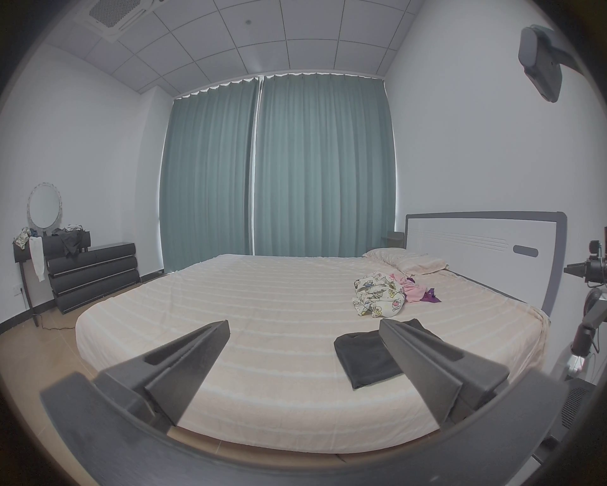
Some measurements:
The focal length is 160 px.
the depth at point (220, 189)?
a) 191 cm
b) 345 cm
a
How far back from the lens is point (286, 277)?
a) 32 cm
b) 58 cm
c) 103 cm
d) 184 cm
c
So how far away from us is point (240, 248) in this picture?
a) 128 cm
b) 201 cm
b
